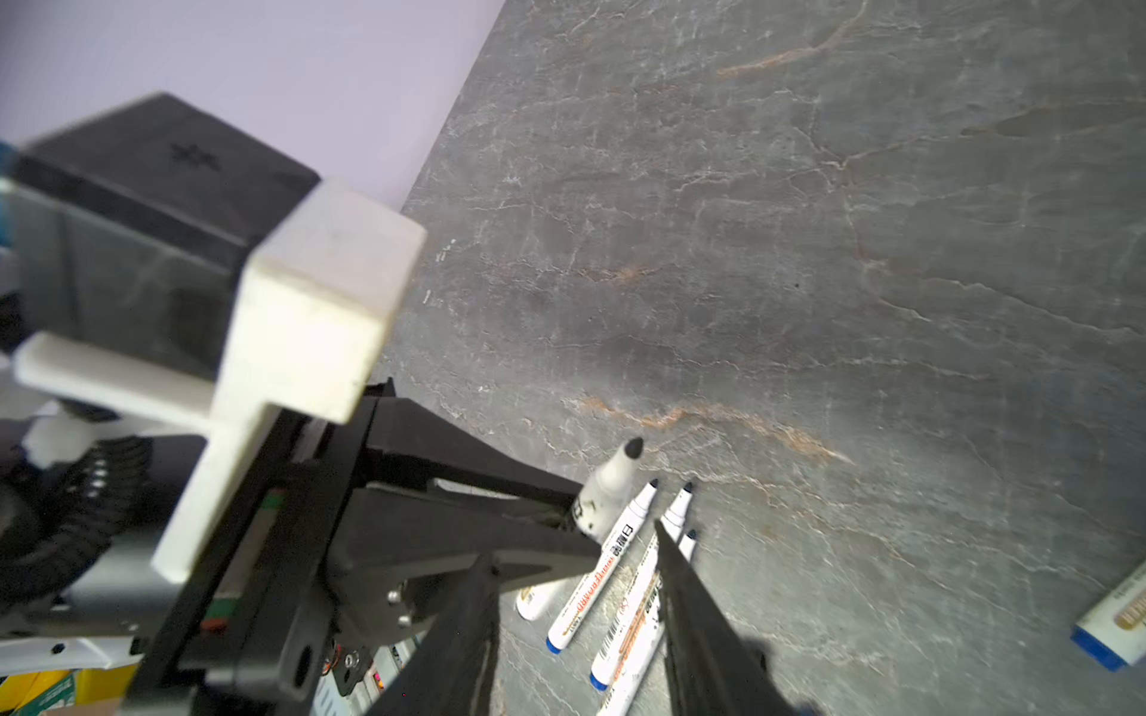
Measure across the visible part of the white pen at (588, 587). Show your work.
Physical span ≈ 12.4 cm
Opposite edges: (550, 650), (656, 480)
Span in the image = √((656 - 550)² + (650 - 480)²) = 200 px
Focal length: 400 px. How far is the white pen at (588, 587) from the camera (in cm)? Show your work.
Depth = focal length · physical span / span in the image = 400 · 12.4 / 200 = 24.8 cm
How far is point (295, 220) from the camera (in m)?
0.062
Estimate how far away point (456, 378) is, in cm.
40.7
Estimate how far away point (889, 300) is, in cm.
21.8
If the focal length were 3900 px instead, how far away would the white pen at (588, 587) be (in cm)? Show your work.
Depth = focal length · physical span / span in the image = 3900 · 12.4 / 200 = 241.8 cm
